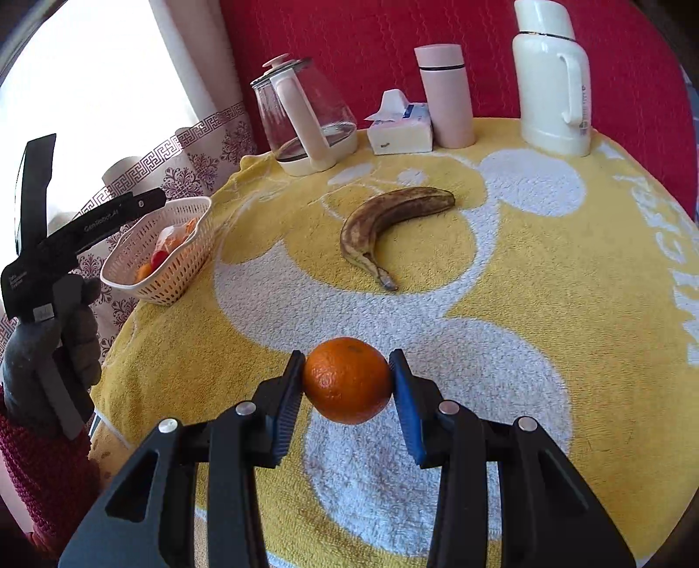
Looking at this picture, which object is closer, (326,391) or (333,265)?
(326,391)

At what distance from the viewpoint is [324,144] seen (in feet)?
1.083

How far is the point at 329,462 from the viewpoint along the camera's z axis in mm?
126

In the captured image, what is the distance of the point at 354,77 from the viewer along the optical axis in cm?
62.8

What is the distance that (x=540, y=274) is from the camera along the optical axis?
0.160 m

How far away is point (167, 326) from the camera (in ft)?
0.812

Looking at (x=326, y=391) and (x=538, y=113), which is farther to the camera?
(x=538, y=113)

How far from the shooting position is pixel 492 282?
17.2cm

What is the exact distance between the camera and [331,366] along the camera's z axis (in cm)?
10.2

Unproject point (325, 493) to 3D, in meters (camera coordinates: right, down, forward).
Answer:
(-0.012, 0.109, 0.112)

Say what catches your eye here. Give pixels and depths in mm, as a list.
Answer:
- browned banana [373, 215]: 230 mm
- basket [175, 280]: 259 mm

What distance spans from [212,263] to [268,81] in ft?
0.913

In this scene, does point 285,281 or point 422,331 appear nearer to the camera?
point 422,331

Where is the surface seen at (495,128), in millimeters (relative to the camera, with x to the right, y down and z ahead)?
(249, -267, 345)

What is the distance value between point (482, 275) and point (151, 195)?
26.8 cm

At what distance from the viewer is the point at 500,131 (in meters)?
0.336

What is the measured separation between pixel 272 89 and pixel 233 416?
0.429m
